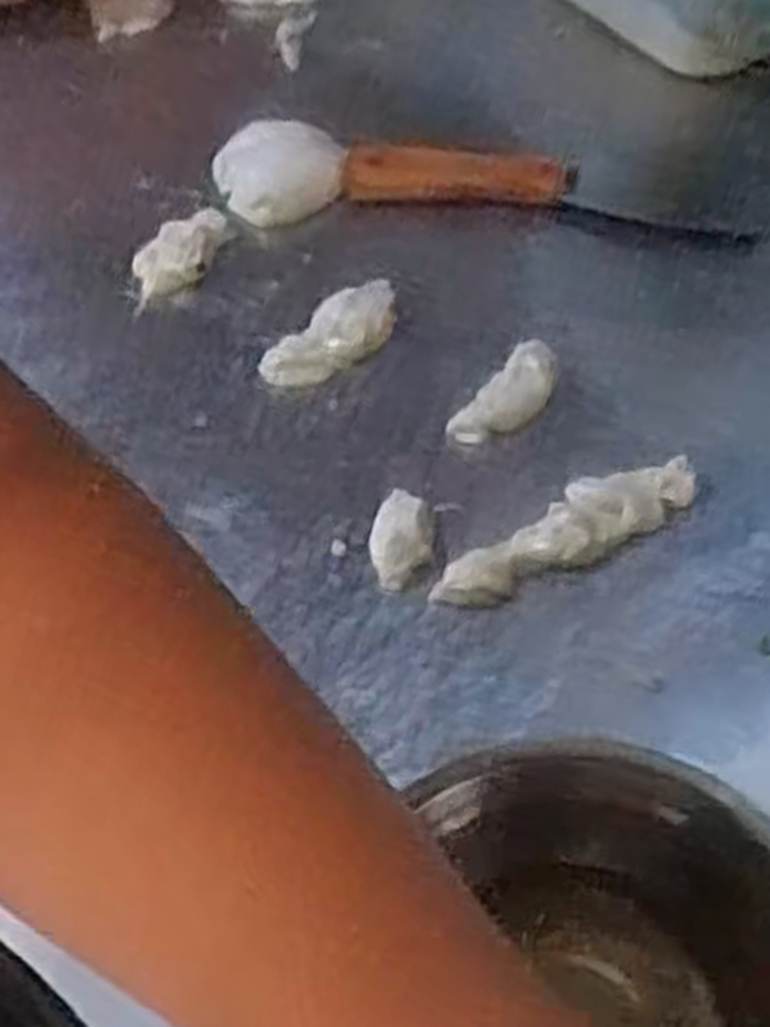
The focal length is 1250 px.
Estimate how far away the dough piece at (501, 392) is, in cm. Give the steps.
Edge pixels: (550, 348), (462, 445)
Actual size: about 6.2 cm
Apparent size = sqrt((550 - 462)^2 + (445 - 348)^2) = 131 px
Depth = focal length * actual size / apparent size = 1250 * 6.2 / 131 = 59.2 cm
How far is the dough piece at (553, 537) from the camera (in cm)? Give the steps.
Edge pixels: (433, 602), (690, 463)
Actual size: about 12.4 cm
Apparent size = sqrt((690 - 433)^2 + (602 - 463)^2) = 292 px
Depth = focal length * actual size / apparent size = 1250 * 12.4 / 292 = 53.1 cm
